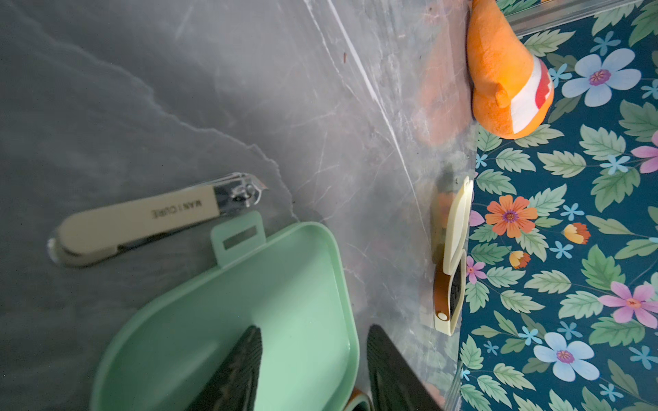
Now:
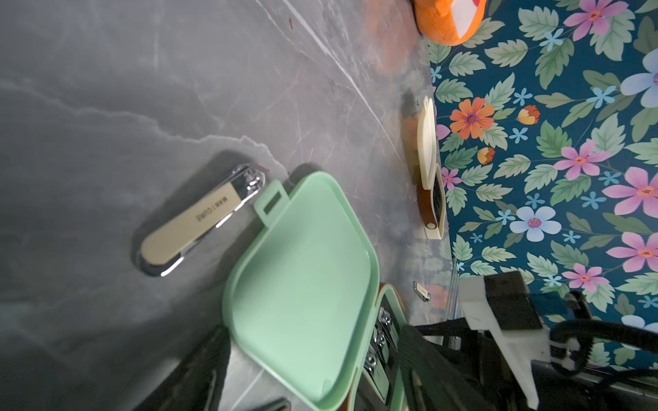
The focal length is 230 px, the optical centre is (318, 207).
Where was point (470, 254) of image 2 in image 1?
[479, 364]
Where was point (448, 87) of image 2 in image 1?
[491, 177]
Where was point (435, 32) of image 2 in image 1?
[489, 120]
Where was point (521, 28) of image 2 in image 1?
[582, 143]
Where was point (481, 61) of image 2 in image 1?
[532, 163]
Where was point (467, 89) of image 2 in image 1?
[511, 185]
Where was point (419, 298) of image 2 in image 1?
hidden
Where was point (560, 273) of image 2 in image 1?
out of view
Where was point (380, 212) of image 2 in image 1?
[388, 281]
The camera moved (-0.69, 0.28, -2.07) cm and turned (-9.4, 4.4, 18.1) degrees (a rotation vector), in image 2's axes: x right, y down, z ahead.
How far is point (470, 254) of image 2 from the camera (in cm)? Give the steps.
In image 1: (479, 364)
Lens distortion: small, but non-square pixels can throw off triangulation
Estimated depth ≈ 65.2 cm
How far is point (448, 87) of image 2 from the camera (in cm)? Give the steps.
In image 1: (491, 177)
Lens distortion: small, but non-square pixels can throw off triangulation
Estimated depth ≈ 55.6 cm
